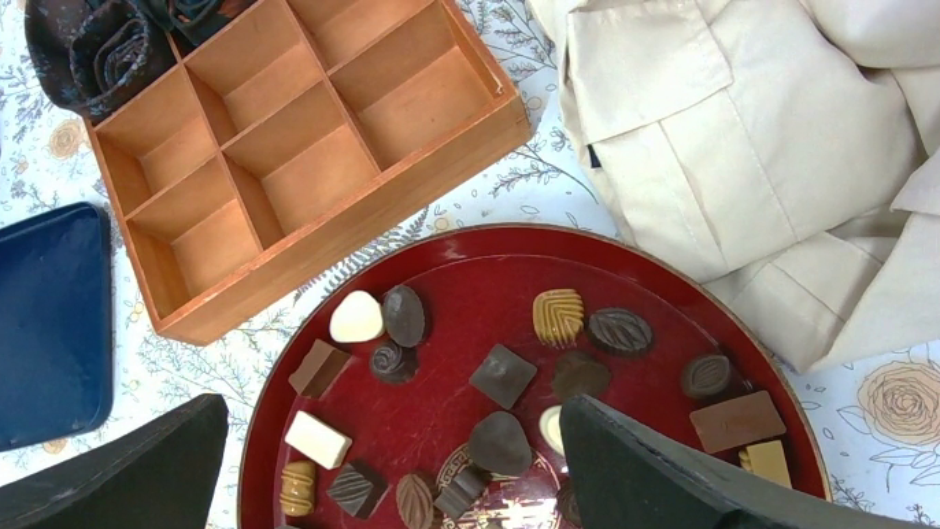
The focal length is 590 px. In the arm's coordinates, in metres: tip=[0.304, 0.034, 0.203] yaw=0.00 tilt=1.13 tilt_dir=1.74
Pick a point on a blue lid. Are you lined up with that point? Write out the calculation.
Blue lid: at (21, 339)
Where the gripper would land if lowered vertically: (509, 442)
Gap right in the picture ~ -0.392 m
Gap up in the picture ~ 0.090 m
Picture right, in the arm's axes = (cos(yaw), sin(yaw)) = (cos(0.00), sin(0.00)) = (1.000, 0.000)
Picture up, in the arm's axes = (-sin(yaw), cos(yaw)) = (0.000, 1.000)
Move = gap right * picture right + gap up * picture up = -0.392 * (1.000, 0.000) + 0.090 * (0.000, 1.000) = (-0.392, 0.090) m
New position = tip + move = (0.304, 0.034) + (-0.392, 0.090) = (-0.088, 0.124) m
Length of the move = sqrt((-0.392)**2 + 0.090**2) = 0.402 m
Lined up (within 0.02 m)? 0.402 >= 0.02, so no
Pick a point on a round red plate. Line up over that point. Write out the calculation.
Round red plate: at (477, 270)
Where the gripper would land if lowered vertically: (509, 442)
Gap right in the picture ~ -0.016 m
Gap up in the picture ~ 0.100 m
Picture right, in the arm's axes = (cos(yaw), sin(yaw)) = (cos(0.00), sin(0.00)) = (1.000, 0.000)
Picture up, in the arm's axes = (-sin(yaw), cos(yaw)) = (0.000, 1.000)
Move = gap right * picture right + gap up * picture up = -0.016 * (1.000, 0.000) + 0.100 * (0.000, 1.000) = (-0.016, 0.100) m
New position = tip + move = (0.304, 0.034) + (-0.016, 0.100) = (0.288, 0.134) m
Length of the move = sqrt((-0.016)**2 + 0.100**2) = 0.101 m
Lined up before the move (within 0.02 m)? 0.101 >= 0.02, so no
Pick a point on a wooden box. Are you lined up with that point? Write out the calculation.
Wooden box: at (340, 108)
Where the gripper would land if lowered vertically: (509, 442)
Gap right in the picture ~ -0.089 m
Gap up in the picture ~ 0.201 m
Picture right, in the arm's axes = (cos(yaw), sin(yaw)) = (cos(0.00), sin(0.00)) = (1.000, 0.000)
Picture up, in the arm's axes = (-sin(yaw), cos(yaw)) = (0.000, 1.000)
Move = gap right * picture right + gap up * picture up = -0.089 * (1.000, 0.000) + 0.201 * (0.000, 1.000) = (-0.089, 0.201) m
New position = tip + move = (0.304, 0.034) + (-0.089, 0.201) = (0.215, 0.235) m
Length of the move = sqrt((-0.089)**2 + 0.201**2) = 0.220 m
Lined up (within 0.02 m)? 0.220 >= 0.02, so no
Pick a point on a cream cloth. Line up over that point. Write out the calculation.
Cream cloth: at (759, 147)
Where the gripper would land if lowered vertically: (509, 442)
Gap right in the picture ~ 0.129 m
Gap up in the picture ~ 0.134 m
Picture right, in the arm's axes = (cos(yaw), sin(yaw)) = (cos(0.00), sin(0.00)) = (1.000, 0.000)
Picture up, in the arm's axes = (-sin(yaw), cos(yaw)) = (0.000, 1.000)
Move = gap right * picture right + gap up * picture up = 0.129 * (1.000, 0.000) + 0.134 * (0.000, 1.000) = (0.129, 0.134) m
New position = tip + move = (0.304, 0.034) + (0.129, 0.134) = (0.433, 0.168) m
Length of the move = sqrt(0.129**2 + 0.134**2) = 0.186 m
Lined up before the move (within 0.02 m)? 0.186 >= 0.02, so no
